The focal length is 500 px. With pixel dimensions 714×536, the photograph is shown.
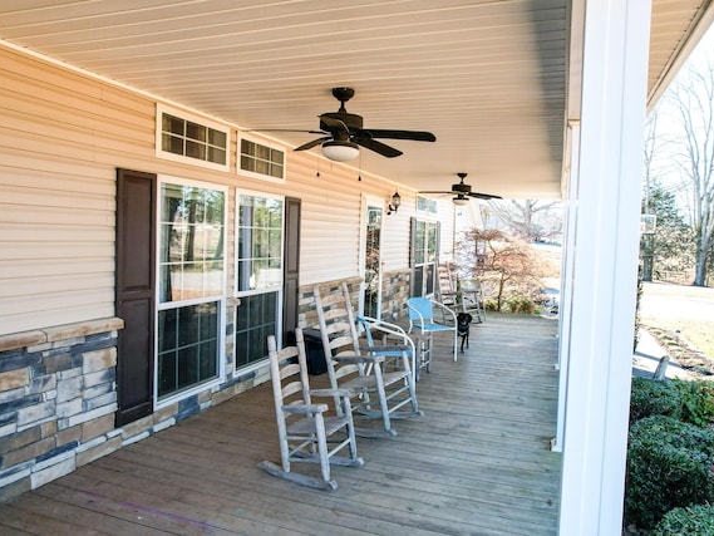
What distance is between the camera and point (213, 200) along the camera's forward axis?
4665 millimetres

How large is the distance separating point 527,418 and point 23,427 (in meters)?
3.97

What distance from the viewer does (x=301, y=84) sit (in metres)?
3.62

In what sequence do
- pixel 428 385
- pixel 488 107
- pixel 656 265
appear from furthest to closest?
pixel 428 385
pixel 488 107
pixel 656 265

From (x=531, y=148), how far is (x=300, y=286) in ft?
10.5

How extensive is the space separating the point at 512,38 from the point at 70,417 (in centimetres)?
363

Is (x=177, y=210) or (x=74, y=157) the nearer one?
(x=74, y=157)

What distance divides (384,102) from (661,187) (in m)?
2.44

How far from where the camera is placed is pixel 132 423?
3.90 metres

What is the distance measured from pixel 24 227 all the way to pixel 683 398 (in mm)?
4392

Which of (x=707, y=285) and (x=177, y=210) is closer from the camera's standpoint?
(x=707, y=285)

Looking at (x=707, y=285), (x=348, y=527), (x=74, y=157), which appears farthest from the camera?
(x=74, y=157)

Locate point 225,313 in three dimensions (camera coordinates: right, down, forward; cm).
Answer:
(-129, 44, 490)

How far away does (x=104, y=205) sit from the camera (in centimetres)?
359

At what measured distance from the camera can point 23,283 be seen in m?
3.12

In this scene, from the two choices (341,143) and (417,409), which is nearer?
(341,143)

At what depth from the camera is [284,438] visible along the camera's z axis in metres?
3.39

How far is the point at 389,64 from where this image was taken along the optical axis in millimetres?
3103

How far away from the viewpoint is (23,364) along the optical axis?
312cm

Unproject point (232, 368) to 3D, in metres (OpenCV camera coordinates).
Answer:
(-1.25, 1.01, 5.07)

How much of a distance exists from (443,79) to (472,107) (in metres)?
0.76

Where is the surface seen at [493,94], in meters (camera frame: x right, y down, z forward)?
(1.00, -1.27, 3.68)

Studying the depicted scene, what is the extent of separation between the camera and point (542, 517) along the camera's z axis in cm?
292
